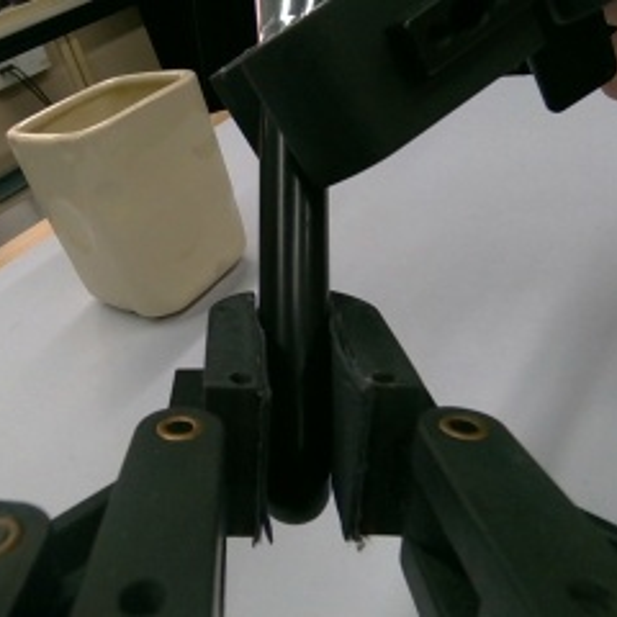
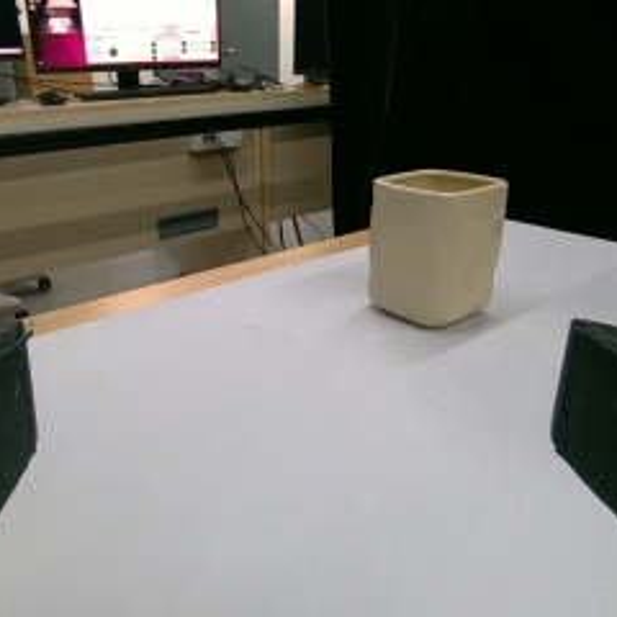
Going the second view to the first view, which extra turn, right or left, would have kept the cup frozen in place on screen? left
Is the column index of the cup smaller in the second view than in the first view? no
